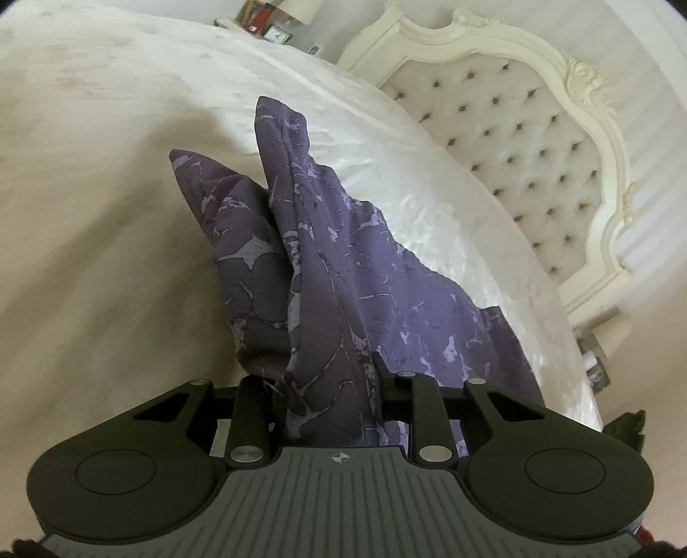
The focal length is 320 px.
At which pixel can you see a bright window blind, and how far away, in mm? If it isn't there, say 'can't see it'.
can't see it
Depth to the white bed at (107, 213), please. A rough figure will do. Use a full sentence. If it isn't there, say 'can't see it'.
Looking through the camera, the white bed at (107, 213) is about 165 mm away.
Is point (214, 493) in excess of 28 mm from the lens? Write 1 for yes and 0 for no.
1
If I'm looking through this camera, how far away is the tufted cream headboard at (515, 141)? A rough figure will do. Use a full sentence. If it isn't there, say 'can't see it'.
The tufted cream headboard at (515, 141) sits 1121 mm from the camera.
